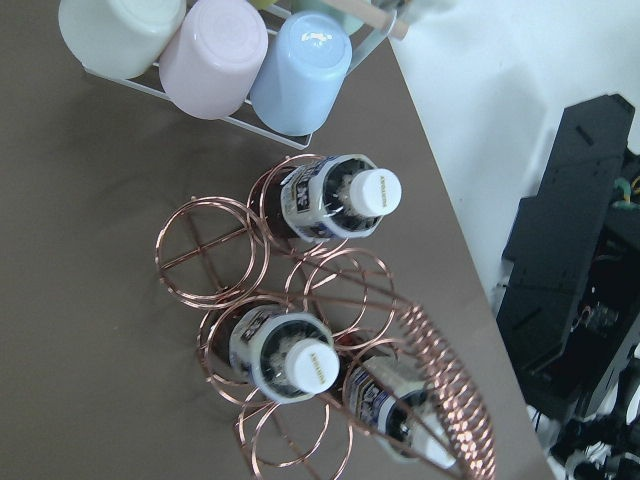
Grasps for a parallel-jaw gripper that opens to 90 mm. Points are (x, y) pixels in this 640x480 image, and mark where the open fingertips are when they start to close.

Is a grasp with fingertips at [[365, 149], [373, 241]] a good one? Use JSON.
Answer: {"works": true}

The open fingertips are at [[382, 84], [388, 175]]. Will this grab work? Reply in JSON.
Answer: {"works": false, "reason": "finger_hits_object"}

